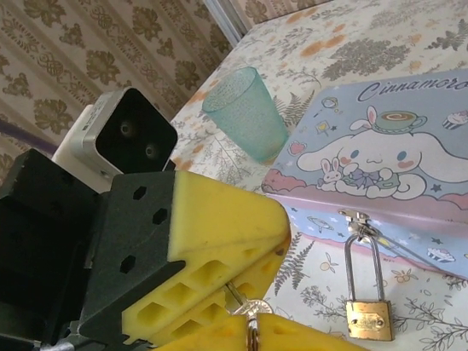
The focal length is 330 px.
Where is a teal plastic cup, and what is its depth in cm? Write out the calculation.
Pixel: (248, 111)
Opposite edges: (229, 138), (269, 95)
Apparent size = √((269 − 229)² + (138 − 95)²) = 59 px
Physical size ≈ 6.8 cm
Depth = focal length × physical size / apparent size = 330 × 6.8 / 59 = 38.0 cm
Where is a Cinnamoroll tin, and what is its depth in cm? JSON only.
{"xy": [417, 170], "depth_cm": 20.6}
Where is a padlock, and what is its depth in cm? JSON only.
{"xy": [368, 319], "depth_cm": 22.4}
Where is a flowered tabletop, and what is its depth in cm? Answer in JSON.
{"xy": [451, 332], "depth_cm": 20.9}
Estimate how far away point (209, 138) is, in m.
0.56
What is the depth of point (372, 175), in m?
0.22
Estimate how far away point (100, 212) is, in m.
0.13
